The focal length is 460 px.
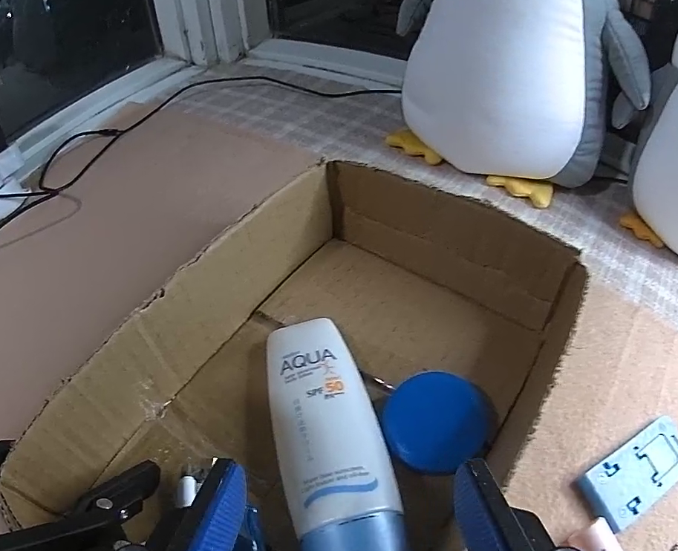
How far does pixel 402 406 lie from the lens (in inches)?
7.98

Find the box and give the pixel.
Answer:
(540, 355)

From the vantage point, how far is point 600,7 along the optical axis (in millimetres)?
247

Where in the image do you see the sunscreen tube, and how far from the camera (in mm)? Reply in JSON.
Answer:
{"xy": [332, 466], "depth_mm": 172}

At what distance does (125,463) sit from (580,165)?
370 mm

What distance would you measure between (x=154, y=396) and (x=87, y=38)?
512 mm

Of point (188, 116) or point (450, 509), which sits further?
point (188, 116)

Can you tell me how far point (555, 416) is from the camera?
215mm

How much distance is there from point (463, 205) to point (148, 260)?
217 mm

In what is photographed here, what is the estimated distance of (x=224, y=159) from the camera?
0.398 m

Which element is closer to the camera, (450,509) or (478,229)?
(450,509)

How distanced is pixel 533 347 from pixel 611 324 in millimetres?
69

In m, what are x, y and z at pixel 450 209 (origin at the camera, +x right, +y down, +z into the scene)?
(0.060, -0.037, 0.245)

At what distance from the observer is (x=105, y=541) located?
0.433 feet

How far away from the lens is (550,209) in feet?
1.111

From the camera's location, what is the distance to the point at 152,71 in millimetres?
555

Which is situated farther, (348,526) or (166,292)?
(166,292)

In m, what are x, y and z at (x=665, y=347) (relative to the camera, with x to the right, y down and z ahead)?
(0.212, 0.038, 0.241)

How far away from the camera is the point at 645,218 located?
306mm
